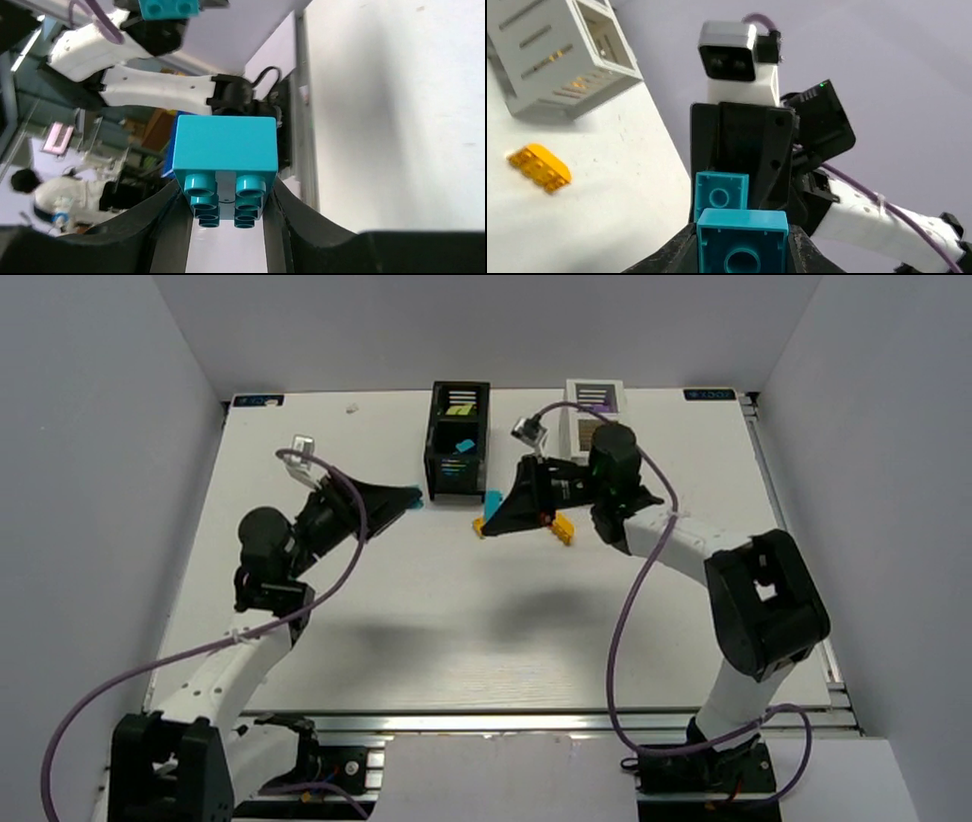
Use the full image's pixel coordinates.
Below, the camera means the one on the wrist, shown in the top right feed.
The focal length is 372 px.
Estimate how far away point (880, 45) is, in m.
0.75
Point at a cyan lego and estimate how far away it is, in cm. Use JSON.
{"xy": [743, 257], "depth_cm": 13.8}
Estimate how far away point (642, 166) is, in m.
0.67
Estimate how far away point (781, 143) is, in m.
0.28
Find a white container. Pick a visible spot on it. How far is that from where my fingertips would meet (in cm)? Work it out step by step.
Where the fingertips would meet: pixel (744, 232), depth ≈ 14.9 cm
White container: pixel (552, 41), depth ≈ 41.6 cm
Forward = object depth − fingertip depth = 41.6 − 14.9 = 26.7 cm
Right of the fingertips ≈ -22.7 cm
Down from the fingertips ≈ -18.6 cm
Distance = √(forward² + right² + down²) = √(26.7² + (-22.7)² + (-18.6)²) = 39.7 cm
